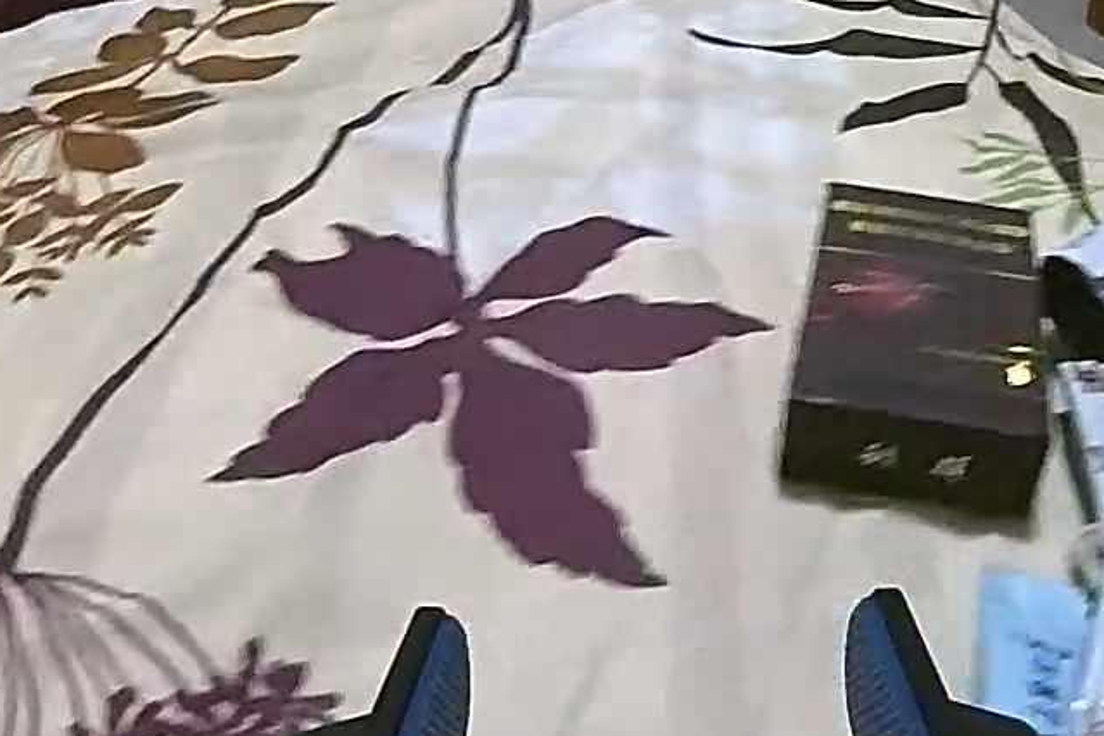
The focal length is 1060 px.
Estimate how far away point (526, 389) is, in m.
0.24
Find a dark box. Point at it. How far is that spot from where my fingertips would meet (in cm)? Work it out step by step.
Where the fingertips would meet: pixel (653, 649), depth ≈ 13.1 cm
Dark box: pixel (921, 322), depth ≈ 22.4 cm
Ahead = object depth − fingertip depth = 22.4 − 13.1 = 9.3 cm
Right of the fingertips ≈ 5.8 cm
Down from the fingertips ≈ -4.6 cm
Total distance = √(ahead² + right² + down²) = √(9.3² + 5.8² + (-4.6)²) = 11.9 cm
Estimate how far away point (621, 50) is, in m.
0.41
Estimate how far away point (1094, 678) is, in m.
0.17
